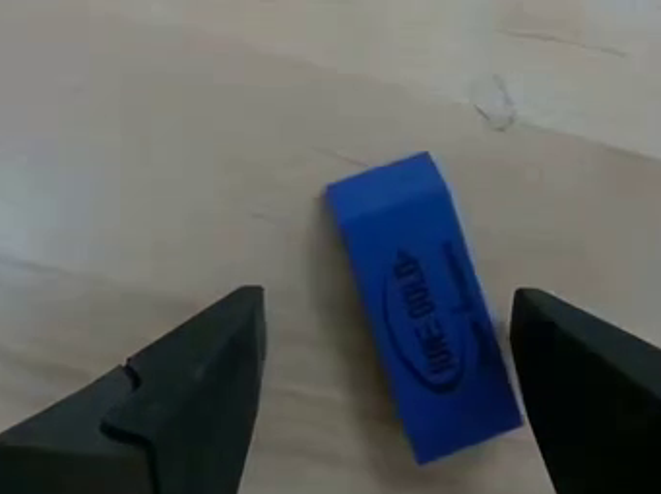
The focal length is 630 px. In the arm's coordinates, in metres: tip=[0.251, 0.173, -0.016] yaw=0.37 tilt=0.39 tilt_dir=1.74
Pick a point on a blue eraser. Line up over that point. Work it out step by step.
Blue eraser: pixel (425, 312)
Spot straight below the gripper: (399, 319)
Error right in the image ≈ 0.004 m
Error up in the image ≈ 0.002 m
Image right, in the arm's axes = (cos(yaw), sin(yaw)) = (cos(0.37), sin(0.37)) = (0.932, 0.362)
Image up, in the arm's axes = (-sin(yaw), cos(yaw)) = (-0.362, 0.932)
Move = error right × image right + error up × image up = 0.004 × (0.932, 0.362) + 0.002 × (-0.362, 0.932) = (0.003, 0.003) m
Goal = tip + move = (0.251, 0.173) + (0.003, 0.003) = (0.254, 0.176) m
Length of the move = √(0.003² + 0.003²) = 0.004 m
Already lined up (within 0.02 m)? 0.004 < 0.02, so yes
